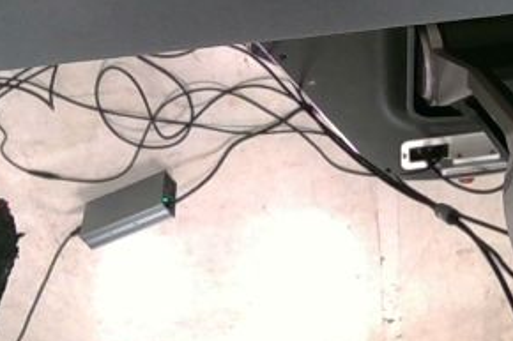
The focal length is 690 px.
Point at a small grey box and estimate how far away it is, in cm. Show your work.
Location: (122, 212)
Edges: (81, 229), (176, 190)
Size in the image = √((176 − 81)² + (229 − 190)²) = 103 px
Physical size ≈ 21.4 cm
Depth = focal length × physical size / size in the image = 690 × 21.4 / 103 = 143.4 cm
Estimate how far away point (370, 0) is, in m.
0.24
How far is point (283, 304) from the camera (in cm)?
169.3
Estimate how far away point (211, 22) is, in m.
0.24
